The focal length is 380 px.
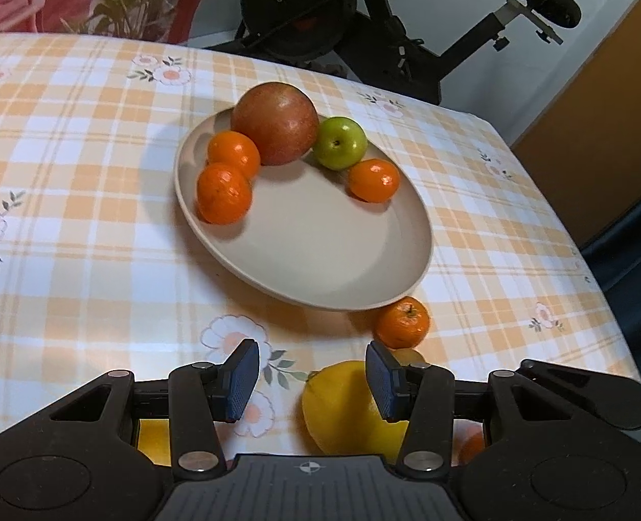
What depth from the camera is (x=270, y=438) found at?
185 mm

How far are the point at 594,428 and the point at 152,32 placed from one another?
99.2 centimetres

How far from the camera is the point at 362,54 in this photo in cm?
114.3

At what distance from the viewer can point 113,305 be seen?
18.8 cm

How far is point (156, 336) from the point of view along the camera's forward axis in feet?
0.623

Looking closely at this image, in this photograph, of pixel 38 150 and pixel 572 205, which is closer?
pixel 38 150

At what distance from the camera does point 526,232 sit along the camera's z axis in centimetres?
42.7

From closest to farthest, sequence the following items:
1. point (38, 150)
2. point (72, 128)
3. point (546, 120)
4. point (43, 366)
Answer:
1. point (43, 366)
2. point (38, 150)
3. point (72, 128)
4. point (546, 120)

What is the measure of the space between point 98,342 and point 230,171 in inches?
4.93

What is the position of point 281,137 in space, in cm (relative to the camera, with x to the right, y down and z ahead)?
(-2.7, -8.6, 25.9)

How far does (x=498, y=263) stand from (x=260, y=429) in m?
0.286

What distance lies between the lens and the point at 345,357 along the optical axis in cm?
23.2

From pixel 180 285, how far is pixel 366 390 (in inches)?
4.79

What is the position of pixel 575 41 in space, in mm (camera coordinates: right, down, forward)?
(906, -767, 954)

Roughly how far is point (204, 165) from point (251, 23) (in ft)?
4.292

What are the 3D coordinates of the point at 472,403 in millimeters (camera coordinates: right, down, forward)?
(43, 40, 96)

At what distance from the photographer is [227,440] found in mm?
175

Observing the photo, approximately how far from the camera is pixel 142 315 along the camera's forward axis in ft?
0.632

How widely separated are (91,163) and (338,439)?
9.30 inches

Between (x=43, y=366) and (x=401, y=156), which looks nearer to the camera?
(x=43, y=366)

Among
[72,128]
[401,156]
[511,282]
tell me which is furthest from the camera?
[401,156]

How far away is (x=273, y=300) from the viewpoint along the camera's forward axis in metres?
0.233
